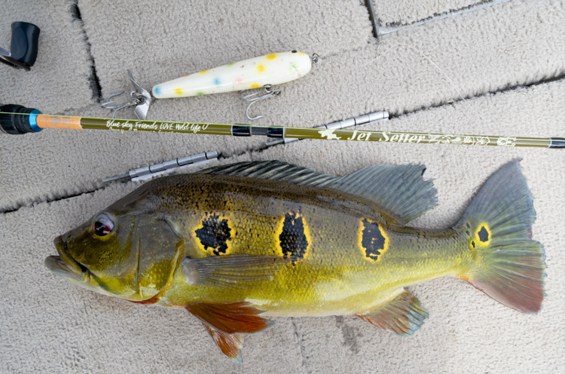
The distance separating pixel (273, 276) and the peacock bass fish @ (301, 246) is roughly 3.2 cm.
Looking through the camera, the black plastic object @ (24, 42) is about 41.1 cm away.
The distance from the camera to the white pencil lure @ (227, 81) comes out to 39.2 cm.
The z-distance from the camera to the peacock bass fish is 33.4 cm.
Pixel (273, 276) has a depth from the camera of 33.3 cm.
